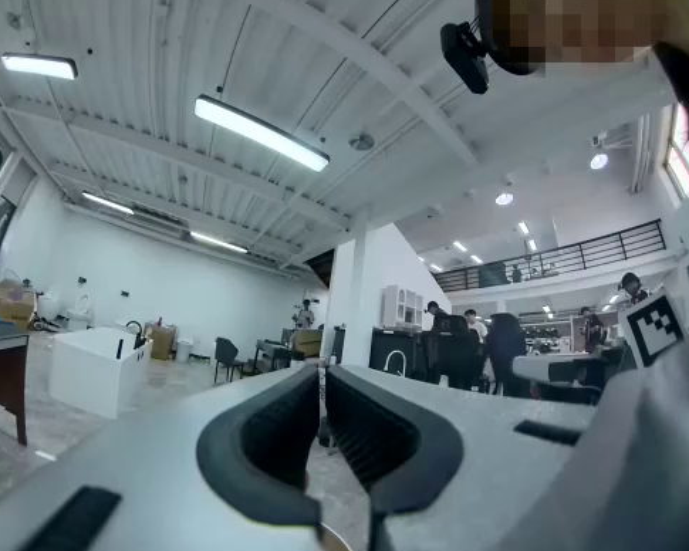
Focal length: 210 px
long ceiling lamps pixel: (260, 131)
